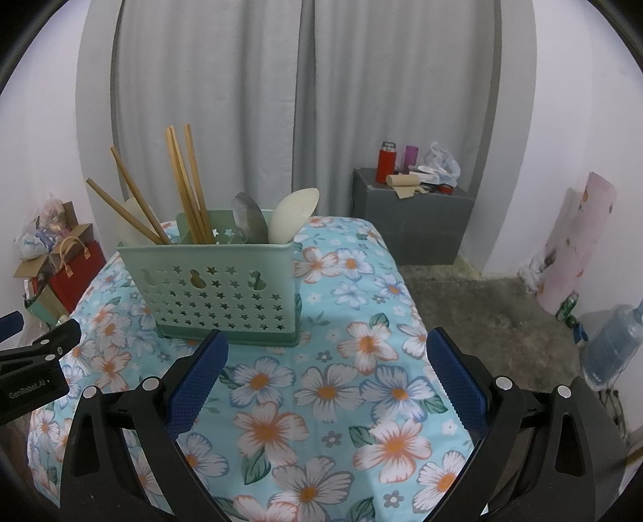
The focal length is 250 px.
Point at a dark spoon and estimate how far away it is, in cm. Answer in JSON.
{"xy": [251, 219], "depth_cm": 19.1}
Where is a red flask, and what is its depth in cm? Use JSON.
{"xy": [386, 161], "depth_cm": 104.1}
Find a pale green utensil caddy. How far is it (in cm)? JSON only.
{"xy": [225, 297], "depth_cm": 22.4}
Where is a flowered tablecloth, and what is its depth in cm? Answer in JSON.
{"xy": [330, 394], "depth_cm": 23.4}
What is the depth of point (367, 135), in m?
1.063
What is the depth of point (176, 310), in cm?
23.4
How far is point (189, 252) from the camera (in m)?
0.190
